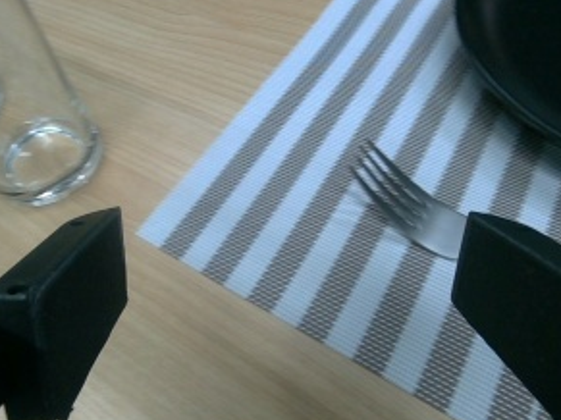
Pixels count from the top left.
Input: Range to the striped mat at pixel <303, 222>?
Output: About 18.5cm from the camera.
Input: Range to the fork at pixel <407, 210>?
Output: About 18.2cm from the camera.
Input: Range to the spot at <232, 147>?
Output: About 20.9cm from the camera.
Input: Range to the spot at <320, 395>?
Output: About 14.7cm from the camera.
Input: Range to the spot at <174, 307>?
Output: About 16.5cm from the camera.
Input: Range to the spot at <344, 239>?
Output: About 18.0cm from the camera.
